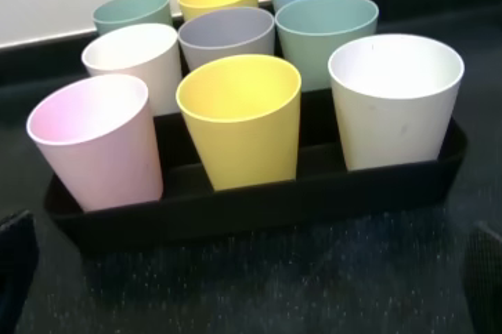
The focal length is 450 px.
With x growing to the right, is centre_x minus the white cup near x=396, y=71's x greater than zero?
no
Which half of the photo would you search to find the pink cup near x=89, y=123, right or left?
left
For an observer opposite the camera and looking at it, does the white cup near x=396, y=71 appear to the right of the yellow cup near x=239, y=91?
no
In the camera view, does sliding the yellow cup near x=239, y=91 away from the pink cup near x=89, y=123 mean moving it right or left?
right
